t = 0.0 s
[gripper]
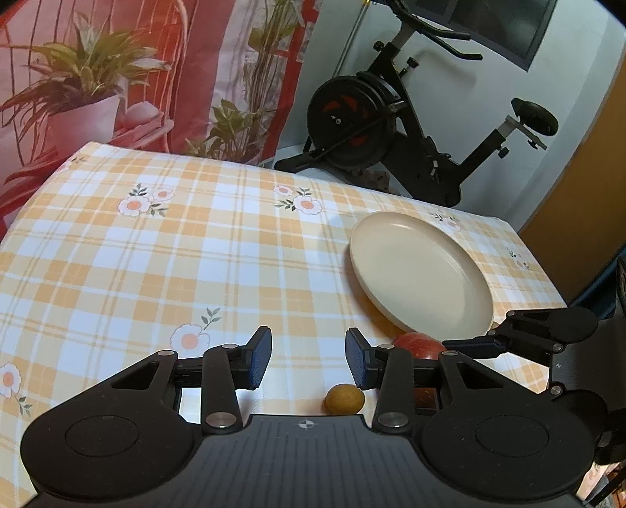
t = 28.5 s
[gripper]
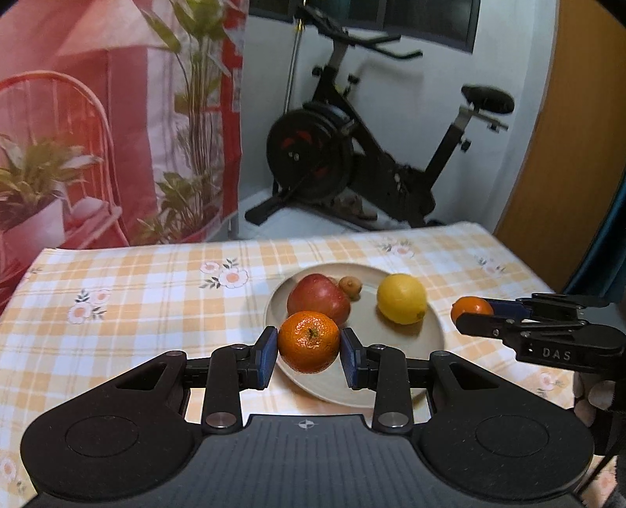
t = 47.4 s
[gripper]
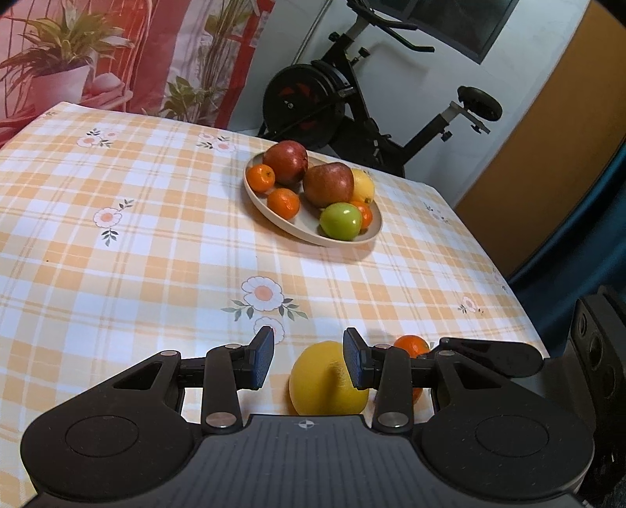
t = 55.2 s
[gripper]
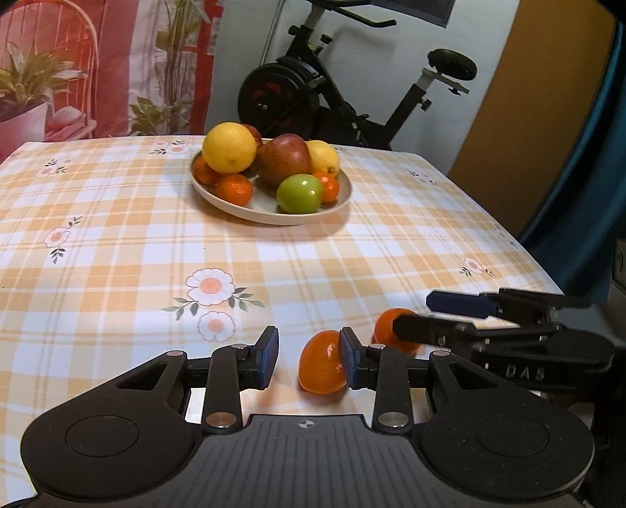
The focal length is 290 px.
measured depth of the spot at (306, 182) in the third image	14.0 in.
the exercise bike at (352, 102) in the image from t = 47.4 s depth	46.8 in.
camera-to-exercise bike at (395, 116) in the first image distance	44.3 in.
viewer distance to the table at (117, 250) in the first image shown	9.4 in.
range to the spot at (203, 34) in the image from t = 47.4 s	23.3 in.
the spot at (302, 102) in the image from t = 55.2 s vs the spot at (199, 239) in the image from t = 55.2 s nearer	The spot at (199, 239) in the image from t = 55.2 s.
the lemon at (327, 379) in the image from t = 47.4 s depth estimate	6.5 in.
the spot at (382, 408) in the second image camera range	2.5 in.
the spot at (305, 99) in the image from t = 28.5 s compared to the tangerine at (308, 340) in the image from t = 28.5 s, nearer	The tangerine at (308, 340) in the image from t = 28.5 s.
